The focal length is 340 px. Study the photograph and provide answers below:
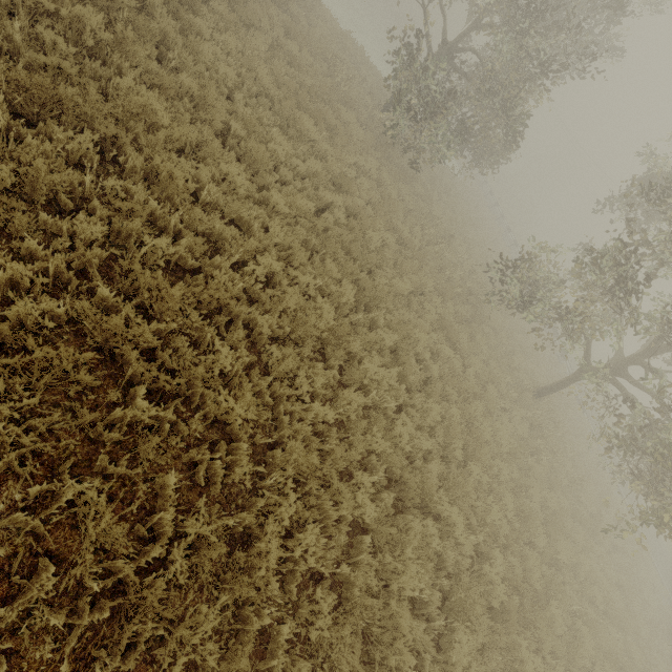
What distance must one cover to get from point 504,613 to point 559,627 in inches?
91.1

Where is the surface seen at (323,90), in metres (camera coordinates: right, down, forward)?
(-0.44, -8.93, 12.23)

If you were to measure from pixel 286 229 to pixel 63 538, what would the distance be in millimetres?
5784

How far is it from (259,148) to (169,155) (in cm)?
205

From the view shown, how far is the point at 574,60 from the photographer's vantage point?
16.2 metres

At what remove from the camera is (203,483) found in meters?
3.80

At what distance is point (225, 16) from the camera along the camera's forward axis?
904 centimetres

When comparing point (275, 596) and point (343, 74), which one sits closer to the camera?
point (275, 596)

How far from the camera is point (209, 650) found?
3.02 metres

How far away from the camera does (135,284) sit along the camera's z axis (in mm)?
4215

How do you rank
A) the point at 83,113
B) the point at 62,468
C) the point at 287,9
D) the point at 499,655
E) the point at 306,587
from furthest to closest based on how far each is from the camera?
the point at 287,9
the point at 499,655
the point at 83,113
the point at 306,587
the point at 62,468

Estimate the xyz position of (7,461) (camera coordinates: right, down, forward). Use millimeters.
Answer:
(-2733, 1045, 2799)

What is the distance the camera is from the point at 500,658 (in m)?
5.98

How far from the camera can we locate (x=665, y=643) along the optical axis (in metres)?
12.6

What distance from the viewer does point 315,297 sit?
7109 millimetres

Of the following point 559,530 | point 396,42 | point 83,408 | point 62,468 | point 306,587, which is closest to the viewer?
point 62,468

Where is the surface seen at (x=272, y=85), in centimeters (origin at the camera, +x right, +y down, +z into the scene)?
(-175, -688, 923)

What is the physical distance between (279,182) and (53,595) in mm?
7977

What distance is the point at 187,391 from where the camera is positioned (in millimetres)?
4410

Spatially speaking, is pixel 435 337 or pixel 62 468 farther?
pixel 435 337

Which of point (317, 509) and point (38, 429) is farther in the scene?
point (317, 509)

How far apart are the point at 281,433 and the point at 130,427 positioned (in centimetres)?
189

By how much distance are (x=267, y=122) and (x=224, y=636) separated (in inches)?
394
